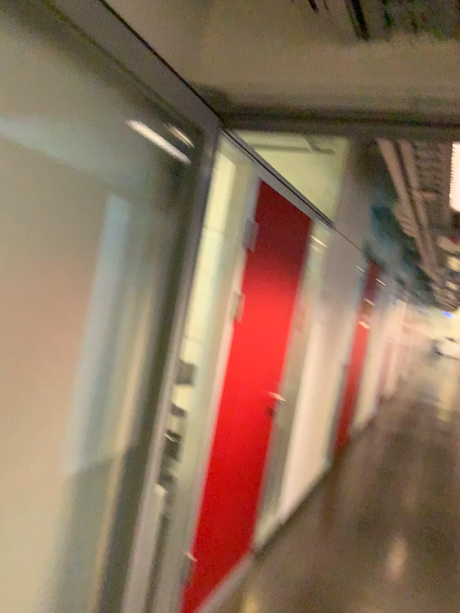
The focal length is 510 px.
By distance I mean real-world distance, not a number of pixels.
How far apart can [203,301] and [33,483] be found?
100 centimetres

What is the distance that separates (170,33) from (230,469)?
209 centimetres

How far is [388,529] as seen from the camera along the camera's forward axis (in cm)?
375

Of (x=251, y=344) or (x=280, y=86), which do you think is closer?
(x=280, y=86)

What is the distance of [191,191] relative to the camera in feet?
4.60

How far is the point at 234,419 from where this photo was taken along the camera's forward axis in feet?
8.63

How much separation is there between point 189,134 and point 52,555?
119cm

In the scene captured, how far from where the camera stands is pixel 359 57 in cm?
131

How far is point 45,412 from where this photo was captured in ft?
3.97

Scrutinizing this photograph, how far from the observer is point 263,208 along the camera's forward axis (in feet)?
8.11

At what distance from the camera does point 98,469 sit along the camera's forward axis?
4.94 feet

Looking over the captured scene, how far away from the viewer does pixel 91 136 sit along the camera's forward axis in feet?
3.87

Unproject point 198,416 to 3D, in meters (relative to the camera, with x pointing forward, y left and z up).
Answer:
(2.17, 0.13, -0.50)

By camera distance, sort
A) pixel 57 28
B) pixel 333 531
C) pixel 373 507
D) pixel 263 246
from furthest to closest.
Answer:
pixel 373 507
pixel 333 531
pixel 263 246
pixel 57 28

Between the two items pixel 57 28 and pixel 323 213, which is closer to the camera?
pixel 57 28

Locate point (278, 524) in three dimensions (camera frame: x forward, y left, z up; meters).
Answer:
(3.51, -0.34, -1.55)

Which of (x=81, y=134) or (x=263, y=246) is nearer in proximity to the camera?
(x=81, y=134)

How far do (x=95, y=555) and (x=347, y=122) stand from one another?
58.0 inches

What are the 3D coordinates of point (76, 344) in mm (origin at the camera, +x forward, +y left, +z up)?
(1237, 370, -109)

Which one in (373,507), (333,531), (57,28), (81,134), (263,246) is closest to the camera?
(57,28)

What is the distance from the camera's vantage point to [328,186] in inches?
143

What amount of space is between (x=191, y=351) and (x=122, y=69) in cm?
119

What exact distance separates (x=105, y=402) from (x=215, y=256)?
0.81 metres
